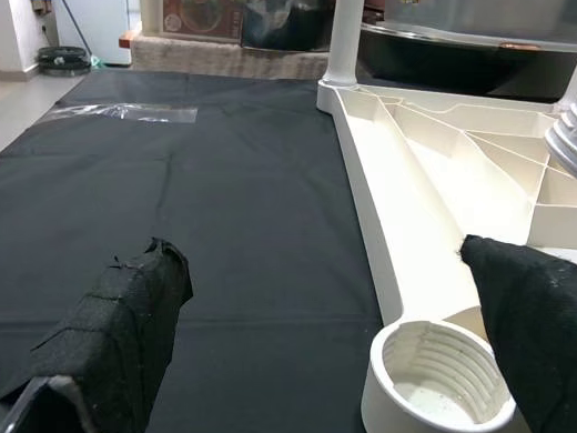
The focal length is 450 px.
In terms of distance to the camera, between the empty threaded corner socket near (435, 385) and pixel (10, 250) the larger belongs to pixel (10, 250).
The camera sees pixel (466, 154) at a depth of 44.6 centimetres.
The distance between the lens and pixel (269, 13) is 99.7 centimetres.
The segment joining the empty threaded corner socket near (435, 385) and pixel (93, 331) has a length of 17.0 centimetres.
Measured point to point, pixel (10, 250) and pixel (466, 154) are 39.3 centimetres apart.
